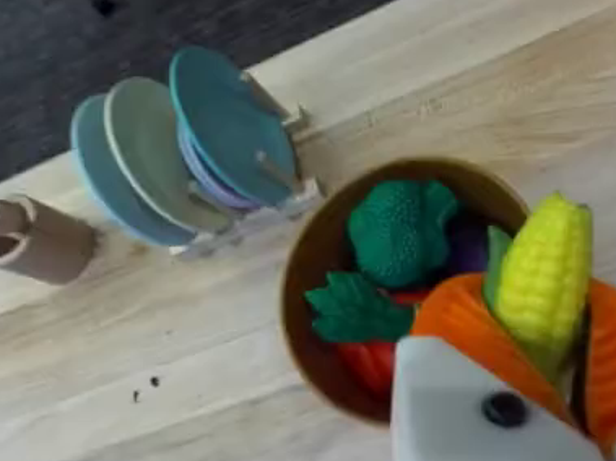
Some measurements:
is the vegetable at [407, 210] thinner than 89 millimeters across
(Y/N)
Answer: Y
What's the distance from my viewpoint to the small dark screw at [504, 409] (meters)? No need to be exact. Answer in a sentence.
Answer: Seen from the camera, the small dark screw at [504, 409] lies at a depth of 0.11 meters.
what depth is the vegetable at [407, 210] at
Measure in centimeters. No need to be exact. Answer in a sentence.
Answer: Seen from the camera, the vegetable at [407, 210] lies at a depth of 29 centimeters.
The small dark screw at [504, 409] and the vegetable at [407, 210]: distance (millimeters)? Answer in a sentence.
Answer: Measured in 3D, the distance from the small dark screw at [504, 409] to the vegetable at [407, 210] is 187 millimeters.
